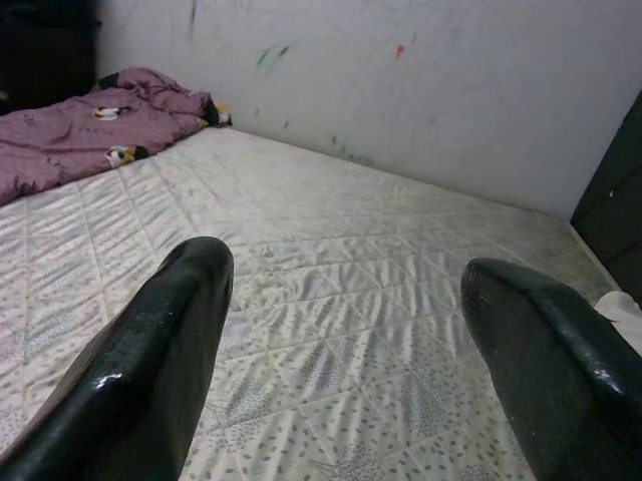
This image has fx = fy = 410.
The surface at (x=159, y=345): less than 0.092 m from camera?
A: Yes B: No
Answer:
A: Yes
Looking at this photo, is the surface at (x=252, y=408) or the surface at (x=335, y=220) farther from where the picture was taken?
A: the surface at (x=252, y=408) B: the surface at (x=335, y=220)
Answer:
B: the surface at (x=335, y=220)
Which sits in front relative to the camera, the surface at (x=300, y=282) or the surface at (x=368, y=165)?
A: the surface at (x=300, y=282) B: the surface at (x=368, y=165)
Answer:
A: the surface at (x=300, y=282)
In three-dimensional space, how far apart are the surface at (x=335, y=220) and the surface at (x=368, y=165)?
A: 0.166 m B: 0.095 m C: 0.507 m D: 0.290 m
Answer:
C: 0.507 m
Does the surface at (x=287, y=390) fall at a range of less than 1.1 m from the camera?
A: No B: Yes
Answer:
B: Yes
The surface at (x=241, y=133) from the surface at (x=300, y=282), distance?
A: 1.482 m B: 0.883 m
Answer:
B: 0.883 m
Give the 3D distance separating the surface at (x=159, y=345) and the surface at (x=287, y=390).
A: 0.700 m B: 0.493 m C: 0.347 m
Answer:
B: 0.493 m
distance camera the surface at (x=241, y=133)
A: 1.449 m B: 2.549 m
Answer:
A: 1.449 m
